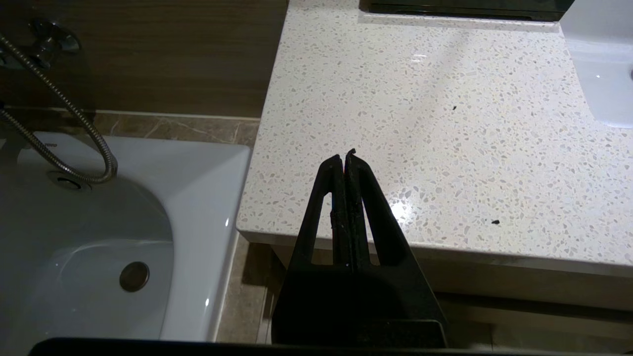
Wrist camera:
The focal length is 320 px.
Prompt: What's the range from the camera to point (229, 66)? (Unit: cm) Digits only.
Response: 51.3

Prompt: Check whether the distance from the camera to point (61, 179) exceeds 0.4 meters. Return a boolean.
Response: true

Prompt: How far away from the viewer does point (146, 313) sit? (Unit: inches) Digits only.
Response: 22.9

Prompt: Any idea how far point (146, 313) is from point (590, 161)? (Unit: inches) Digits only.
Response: 26.8

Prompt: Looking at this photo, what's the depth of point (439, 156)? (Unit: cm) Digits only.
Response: 28.6

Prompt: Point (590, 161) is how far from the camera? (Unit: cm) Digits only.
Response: 27.5

